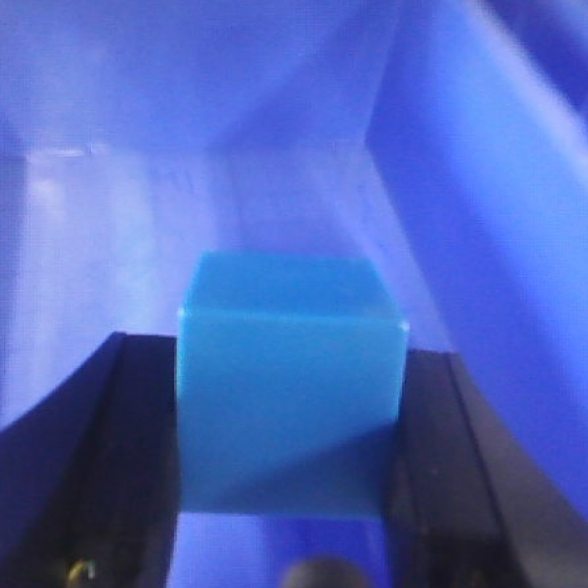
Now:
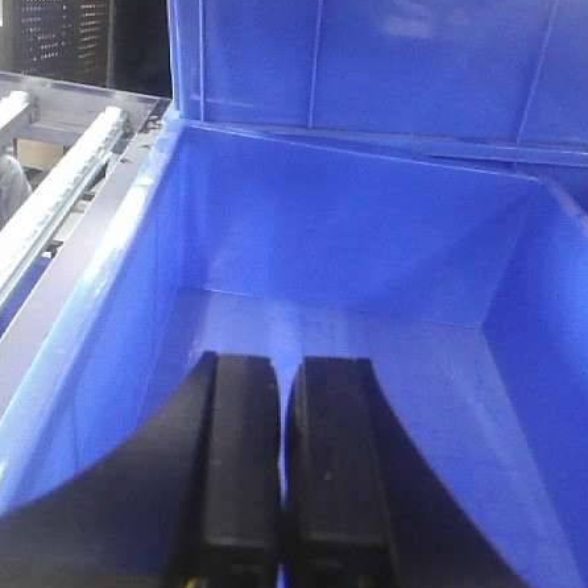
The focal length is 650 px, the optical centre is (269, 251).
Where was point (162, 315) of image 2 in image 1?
out of view
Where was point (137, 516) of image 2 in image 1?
on the gripper
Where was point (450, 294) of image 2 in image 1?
[324, 109]
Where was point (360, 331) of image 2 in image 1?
[225, 174]
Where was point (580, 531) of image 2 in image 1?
[485, 377]
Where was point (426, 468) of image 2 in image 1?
on the gripper
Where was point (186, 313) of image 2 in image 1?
[0, 192]
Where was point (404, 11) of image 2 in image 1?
out of view
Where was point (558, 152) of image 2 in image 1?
out of view
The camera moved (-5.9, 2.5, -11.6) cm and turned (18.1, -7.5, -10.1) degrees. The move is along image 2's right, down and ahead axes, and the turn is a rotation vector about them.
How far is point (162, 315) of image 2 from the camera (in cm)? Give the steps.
Match in image 1: out of view, so can't triangulate
Depth ≈ 56.5 cm
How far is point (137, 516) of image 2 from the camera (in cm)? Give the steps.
Match in image 1: it moves with the camera, so can't triangulate
Depth ≈ 6.9 cm
